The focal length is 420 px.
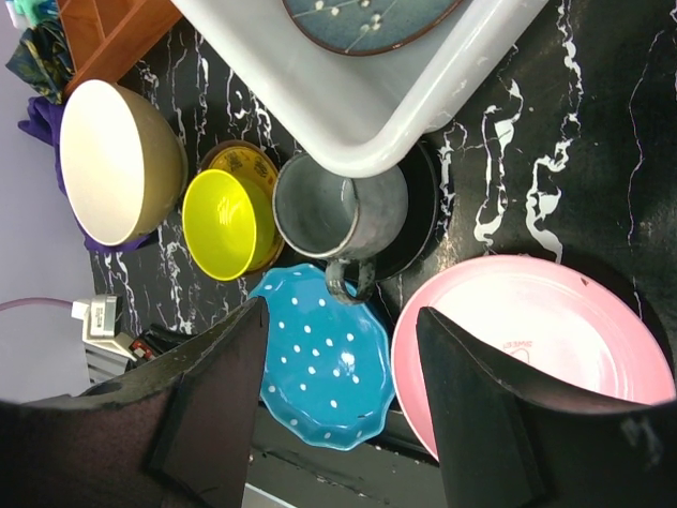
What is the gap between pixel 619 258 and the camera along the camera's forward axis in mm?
281

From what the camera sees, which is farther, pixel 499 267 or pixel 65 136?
pixel 65 136

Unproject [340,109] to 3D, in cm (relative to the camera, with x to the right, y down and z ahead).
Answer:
(0.1, -9.9, 29.0)

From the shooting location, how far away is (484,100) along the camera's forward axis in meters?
0.317

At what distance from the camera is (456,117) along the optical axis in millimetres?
330

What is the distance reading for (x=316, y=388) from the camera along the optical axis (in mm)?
448

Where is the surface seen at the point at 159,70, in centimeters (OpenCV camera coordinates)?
(-22.7, -23.3, 53.3)

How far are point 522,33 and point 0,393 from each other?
866 mm

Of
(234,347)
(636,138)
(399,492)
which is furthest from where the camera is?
(399,492)

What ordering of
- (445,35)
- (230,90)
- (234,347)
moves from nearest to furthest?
(234,347) → (445,35) → (230,90)

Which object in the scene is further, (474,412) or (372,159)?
(372,159)

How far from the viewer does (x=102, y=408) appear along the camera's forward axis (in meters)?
0.054

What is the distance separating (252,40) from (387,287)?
230mm

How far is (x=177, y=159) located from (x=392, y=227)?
29.2cm

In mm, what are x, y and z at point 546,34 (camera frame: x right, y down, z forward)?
(144, -151, 287)

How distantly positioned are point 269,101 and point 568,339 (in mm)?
266

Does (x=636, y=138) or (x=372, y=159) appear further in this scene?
(x=636, y=138)

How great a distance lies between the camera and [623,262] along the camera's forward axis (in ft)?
0.920

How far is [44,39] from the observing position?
0.548 metres

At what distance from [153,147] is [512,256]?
367mm

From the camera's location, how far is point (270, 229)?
41.4 cm

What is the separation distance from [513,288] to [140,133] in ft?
1.251

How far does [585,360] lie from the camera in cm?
29.4
